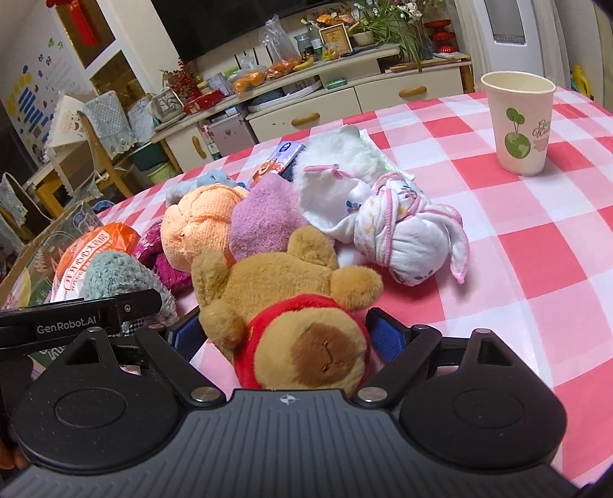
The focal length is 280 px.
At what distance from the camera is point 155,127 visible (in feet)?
5.066

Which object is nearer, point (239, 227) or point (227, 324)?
point (227, 324)

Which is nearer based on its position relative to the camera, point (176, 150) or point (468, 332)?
point (468, 332)

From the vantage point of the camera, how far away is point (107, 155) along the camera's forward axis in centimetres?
141.9

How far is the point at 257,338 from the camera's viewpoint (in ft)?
0.349

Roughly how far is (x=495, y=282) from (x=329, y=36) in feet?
4.476

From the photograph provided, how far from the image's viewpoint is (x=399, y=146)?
0.292 metres

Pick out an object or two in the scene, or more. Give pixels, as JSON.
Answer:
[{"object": "bear", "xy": [290, 306]}]

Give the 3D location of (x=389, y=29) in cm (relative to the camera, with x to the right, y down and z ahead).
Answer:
(45.7, -98.6, 99.8)

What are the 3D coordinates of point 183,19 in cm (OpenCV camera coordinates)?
(-59.5, -122.9, 113.8)

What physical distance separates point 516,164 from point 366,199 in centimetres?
16.0

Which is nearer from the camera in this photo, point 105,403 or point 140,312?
point 105,403

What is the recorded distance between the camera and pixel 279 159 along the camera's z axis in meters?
0.280

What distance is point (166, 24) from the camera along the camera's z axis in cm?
115.5

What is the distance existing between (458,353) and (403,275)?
0.211 feet

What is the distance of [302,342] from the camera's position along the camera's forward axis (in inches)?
3.75

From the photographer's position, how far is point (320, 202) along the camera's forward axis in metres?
0.160

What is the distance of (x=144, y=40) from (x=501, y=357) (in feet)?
6.583
